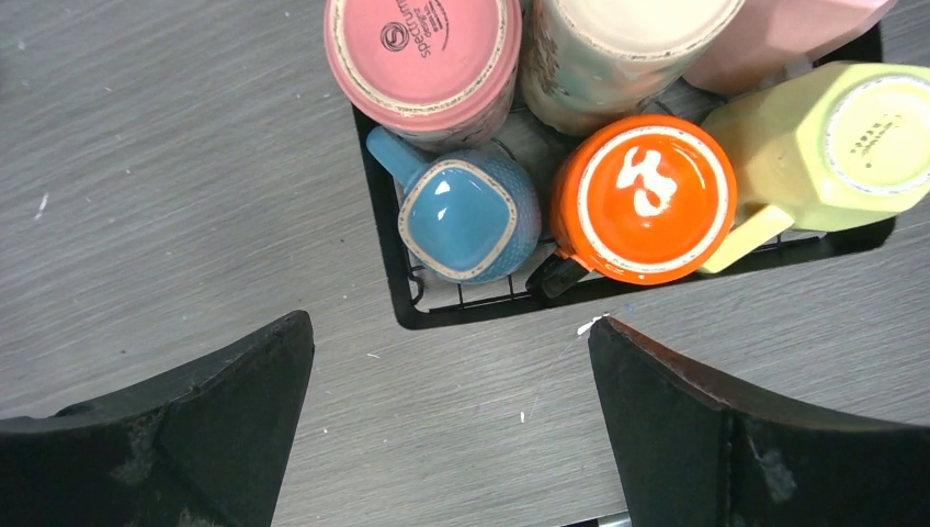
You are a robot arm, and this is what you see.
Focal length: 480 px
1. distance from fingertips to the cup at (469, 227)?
7.7 cm
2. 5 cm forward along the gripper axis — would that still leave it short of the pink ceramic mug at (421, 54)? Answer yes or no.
yes
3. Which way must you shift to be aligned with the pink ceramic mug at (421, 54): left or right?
left
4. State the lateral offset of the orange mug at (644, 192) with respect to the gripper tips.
9.2 cm right
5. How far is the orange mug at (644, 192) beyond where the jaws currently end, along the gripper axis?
9.1 cm
